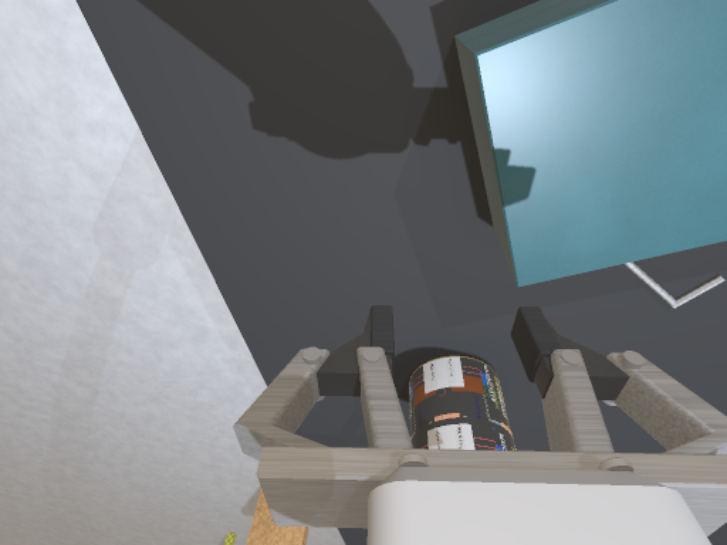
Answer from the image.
[INFO] end effector to the hex key axial: 11.2 cm
[INFO] fingertip distance (pixel (342, 307)): 17.2 cm
[INFO] the hex key left-right offset from the jaws: Right: 17.2 cm
[INFO] pixel (554, 111) ahead of fingertips along the tool axis: 6.0 cm
[INFO] pixel (554, 111) L/R of the fingertips: Right
